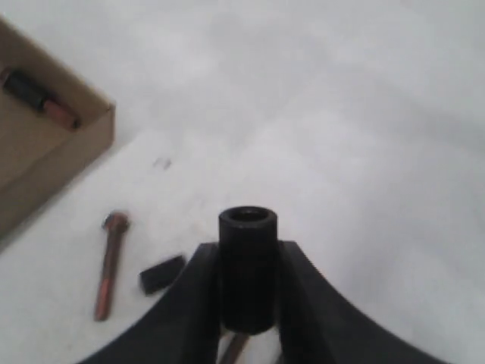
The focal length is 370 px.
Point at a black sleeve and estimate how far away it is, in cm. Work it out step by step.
Pixel: (248, 243)
Endpoints: (248, 206), (248, 334)
Apparent size = 334 - 206 = 128 px
Real size ~ 3.8 cm
Depth = focal length * real size / apparent size = 370 * 3.8 / 128 = 11.0 cm
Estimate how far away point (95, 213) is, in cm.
32.0
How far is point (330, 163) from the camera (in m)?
0.453
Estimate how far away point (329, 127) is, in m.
0.498
